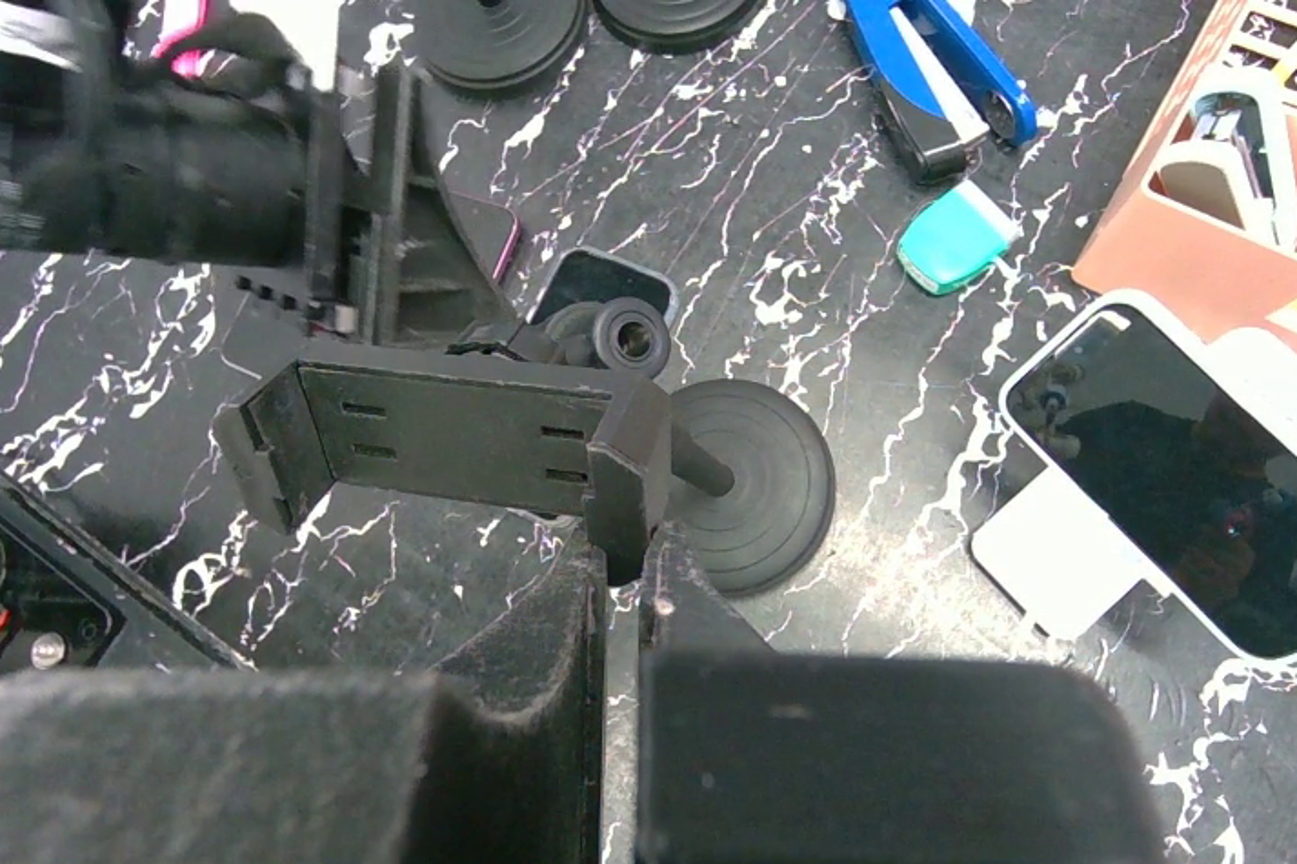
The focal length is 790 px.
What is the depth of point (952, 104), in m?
0.42
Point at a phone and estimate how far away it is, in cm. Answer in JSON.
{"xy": [1281, 550], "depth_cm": 28.7}
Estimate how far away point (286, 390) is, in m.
0.13
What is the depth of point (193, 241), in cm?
25.2
